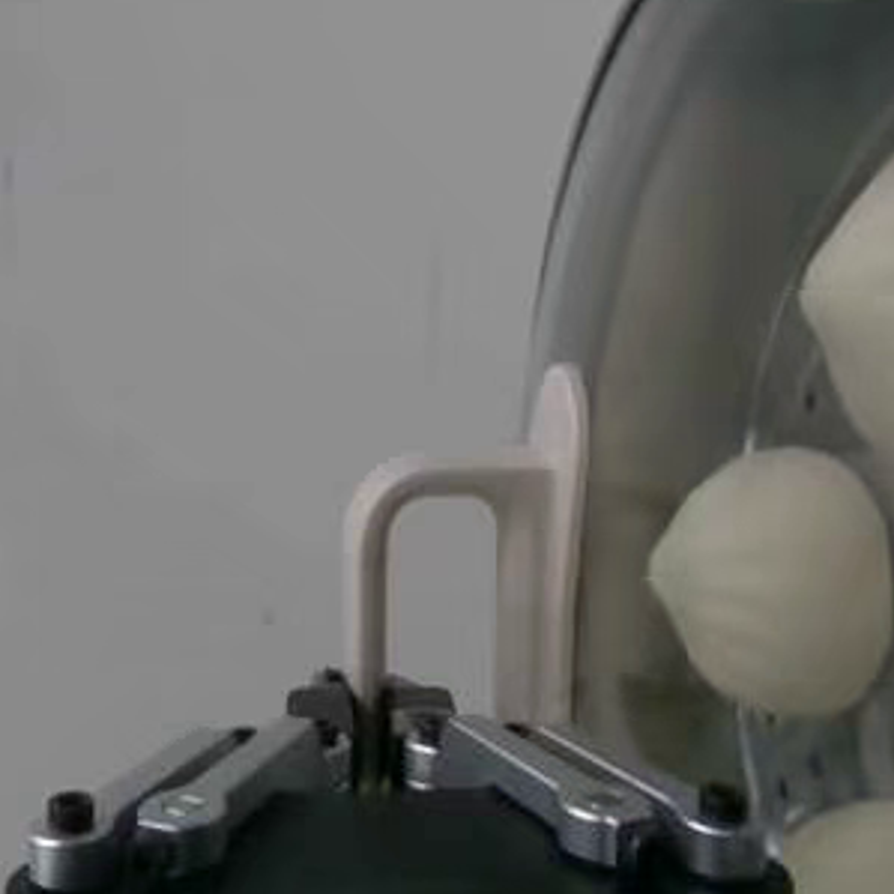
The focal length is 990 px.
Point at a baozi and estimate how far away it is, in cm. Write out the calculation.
Pixel: (772, 548)
Opposite edges: (771, 449), (771, 710)
Apparent span = 710 - 449 = 261 px
Actual span ≈ 7.1 cm
Depth = focal length * actual span / apparent span = 990 * 7.1 / 261 = 26.9 cm
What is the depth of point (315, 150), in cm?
49.1
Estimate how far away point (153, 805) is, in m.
0.16
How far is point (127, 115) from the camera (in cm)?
48.7
